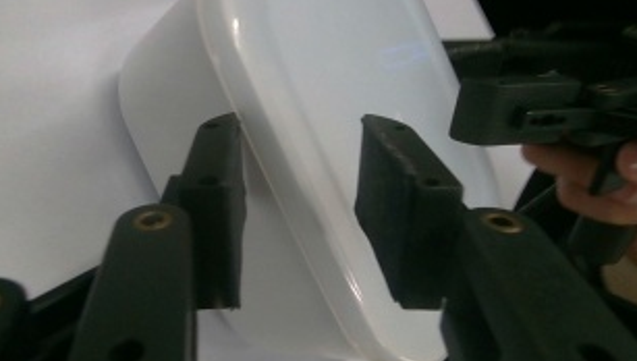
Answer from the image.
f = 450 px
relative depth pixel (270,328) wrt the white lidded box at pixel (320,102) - 2.1 cm
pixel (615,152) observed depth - 15.9 cm
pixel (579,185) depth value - 17.9 cm
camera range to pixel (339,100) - 11.8 cm
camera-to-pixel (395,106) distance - 14.0 cm
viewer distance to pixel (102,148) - 13.1 cm
